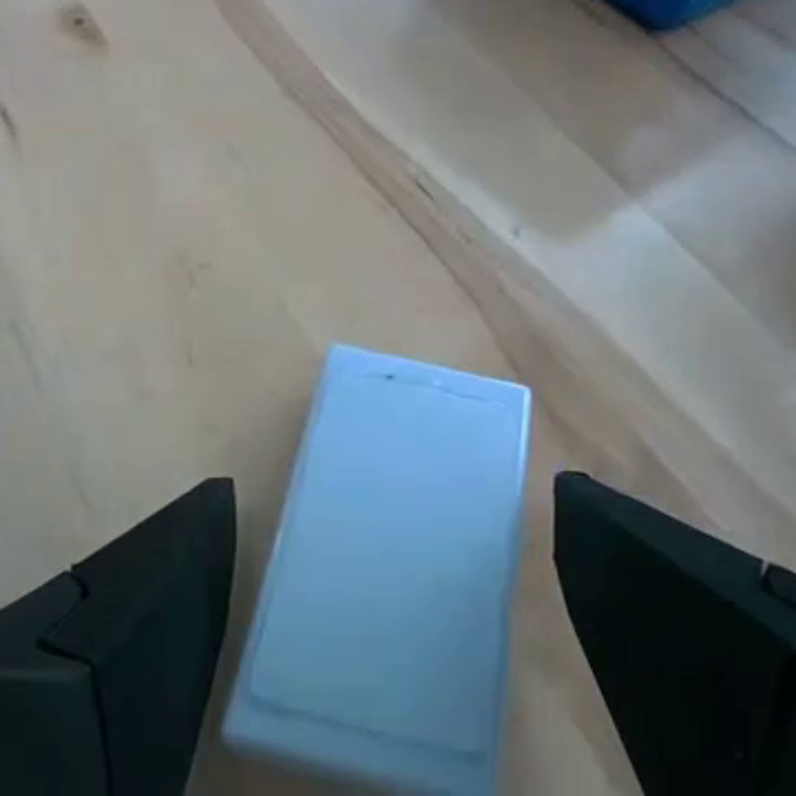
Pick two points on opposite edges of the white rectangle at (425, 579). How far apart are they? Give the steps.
Physical size ~ 3.3 cm
Edge pixels: (276, 545), (509, 598)
Size in pixels = sqrt((509 - 276)**2 + (598 - 545)**2) = 239 px
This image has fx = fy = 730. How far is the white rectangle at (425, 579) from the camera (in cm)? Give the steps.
Distance = focal length * physical size / size in pixels = 730 * 3.3 / 239 = 10.1 cm
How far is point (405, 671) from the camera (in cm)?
9.3
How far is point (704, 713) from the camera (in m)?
0.070
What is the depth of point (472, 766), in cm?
8.8
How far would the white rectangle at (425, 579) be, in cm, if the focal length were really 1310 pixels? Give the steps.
Distance = focal length * physical size / size in pixels = 1310 * 3.3 / 239 = 18.1 cm
